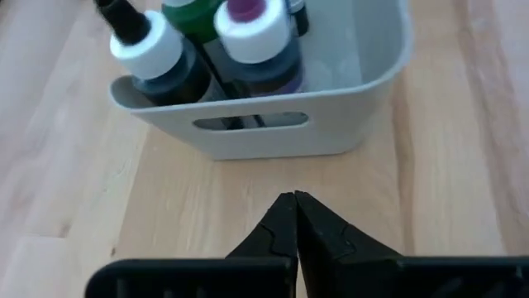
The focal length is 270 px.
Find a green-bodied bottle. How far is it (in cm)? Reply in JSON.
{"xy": [190, 13], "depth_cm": 15.0}
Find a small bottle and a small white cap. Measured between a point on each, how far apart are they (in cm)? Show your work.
Small bottle: pixel (173, 79), depth ≈ 13.6 cm
Small white cap: pixel (150, 58), depth ≈ 12.4 cm
Gap in the image plane ≈ 1.0 cm
Depth gap = 13.6 − 12.4 = 1.2 cm
Straight-line distance = √(gap in the image plane² + depth gap²) = √(1.0² + 1.2²) = 1.6 cm
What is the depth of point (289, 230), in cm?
7.2
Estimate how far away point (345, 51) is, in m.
0.21
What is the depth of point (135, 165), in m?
0.22
